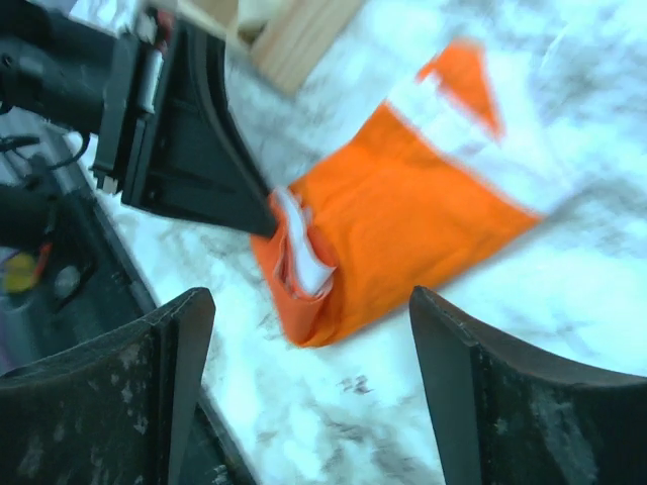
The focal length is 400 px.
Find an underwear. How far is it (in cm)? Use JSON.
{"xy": [450, 172], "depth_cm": 20.6}
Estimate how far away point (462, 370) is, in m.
0.098
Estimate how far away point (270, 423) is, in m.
0.249
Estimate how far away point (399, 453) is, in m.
0.209
